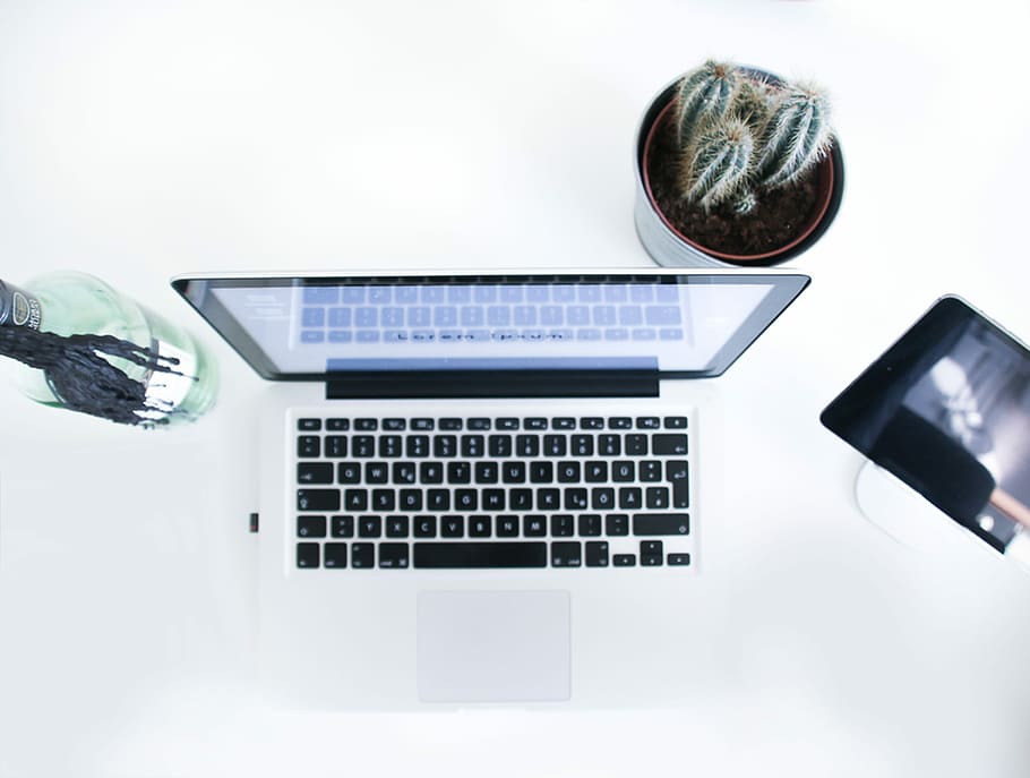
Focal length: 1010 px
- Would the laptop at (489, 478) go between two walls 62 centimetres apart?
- Yes.
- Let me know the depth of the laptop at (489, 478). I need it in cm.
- 66.3 centimetres.
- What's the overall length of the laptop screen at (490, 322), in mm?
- 364 millimetres.
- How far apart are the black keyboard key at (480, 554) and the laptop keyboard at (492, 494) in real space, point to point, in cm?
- 4.0 centimetres.
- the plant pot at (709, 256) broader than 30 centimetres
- No.
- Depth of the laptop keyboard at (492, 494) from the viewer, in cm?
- 66.3 centimetres.
